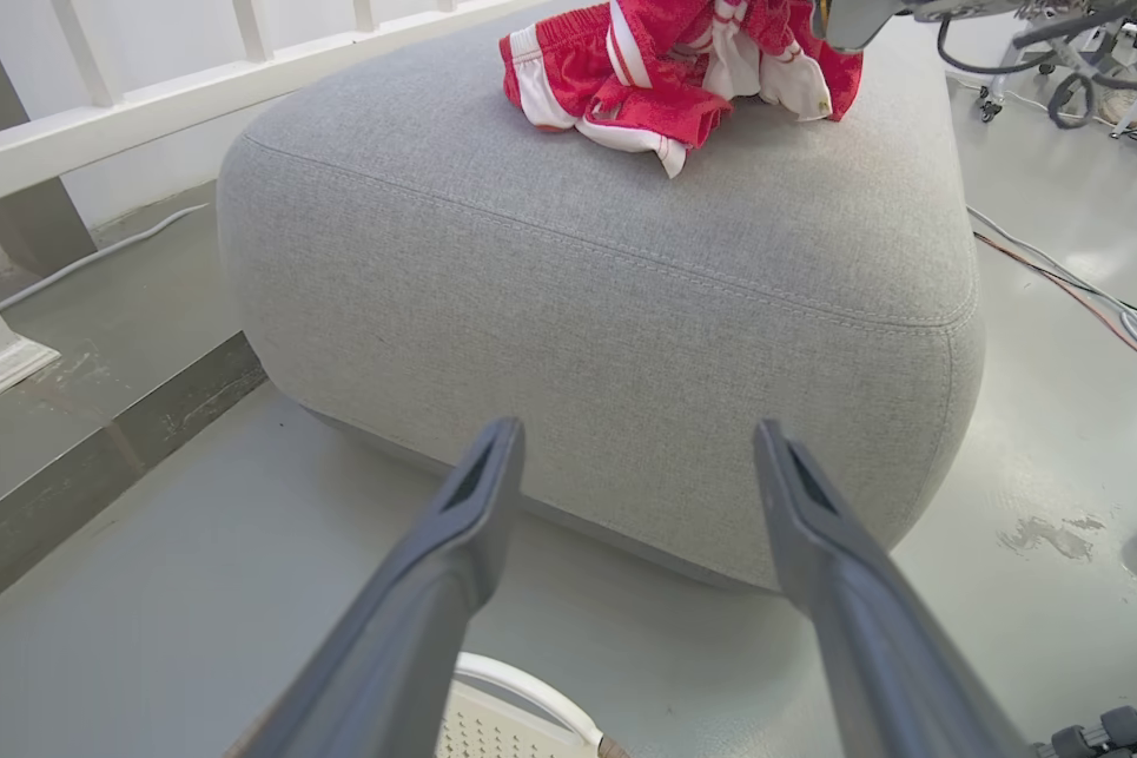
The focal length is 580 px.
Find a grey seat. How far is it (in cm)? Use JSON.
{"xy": [480, 267], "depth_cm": 32.9}
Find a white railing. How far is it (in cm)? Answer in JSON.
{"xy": [34, 143], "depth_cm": 45.9}
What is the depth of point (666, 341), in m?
0.313
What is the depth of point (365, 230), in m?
0.344
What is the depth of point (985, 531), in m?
0.600
